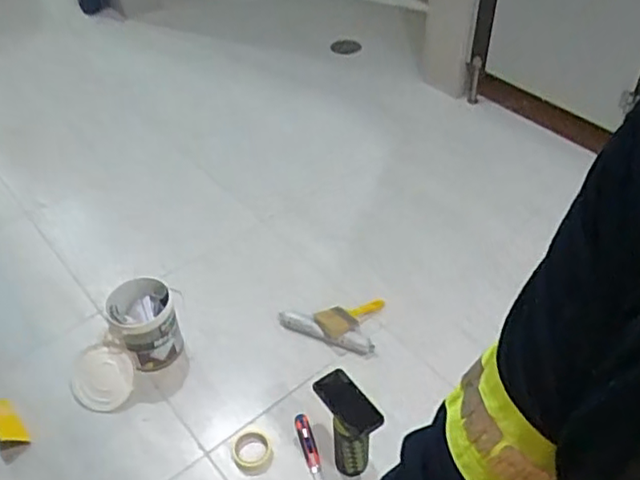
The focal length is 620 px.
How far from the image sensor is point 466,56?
8.371 ft

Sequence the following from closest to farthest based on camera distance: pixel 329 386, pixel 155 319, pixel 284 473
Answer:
pixel 329 386 → pixel 284 473 → pixel 155 319

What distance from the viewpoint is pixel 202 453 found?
159.6 cm

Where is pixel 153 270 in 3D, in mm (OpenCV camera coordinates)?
(-629, 117, 2358)

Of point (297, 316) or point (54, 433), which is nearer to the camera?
point (54, 433)

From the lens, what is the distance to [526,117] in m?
2.740

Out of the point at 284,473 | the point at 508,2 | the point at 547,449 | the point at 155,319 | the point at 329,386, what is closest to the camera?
the point at 547,449

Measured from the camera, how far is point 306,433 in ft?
5.249

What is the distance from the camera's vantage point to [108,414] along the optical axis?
5.399 ft

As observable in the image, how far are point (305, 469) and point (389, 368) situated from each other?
374 mm

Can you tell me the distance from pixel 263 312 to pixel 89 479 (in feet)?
2.231

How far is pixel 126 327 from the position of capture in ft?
5.521

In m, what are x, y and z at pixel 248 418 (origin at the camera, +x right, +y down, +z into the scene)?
(-0.193, 0.479, 1.673)

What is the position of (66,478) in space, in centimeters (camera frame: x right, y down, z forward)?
(-61.4, 57.7, 150.7)

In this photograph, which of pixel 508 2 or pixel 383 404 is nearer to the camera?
pixel 383 404

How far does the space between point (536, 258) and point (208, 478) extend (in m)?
1.723

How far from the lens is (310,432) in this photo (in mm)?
1601

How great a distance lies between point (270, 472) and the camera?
1.532 m

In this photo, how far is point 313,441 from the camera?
1.588 metres

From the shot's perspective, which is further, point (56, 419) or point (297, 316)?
point (297, 316)

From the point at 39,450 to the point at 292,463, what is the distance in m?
0.633

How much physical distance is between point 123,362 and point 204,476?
1.320 ft

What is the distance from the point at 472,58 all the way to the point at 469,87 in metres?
0.130
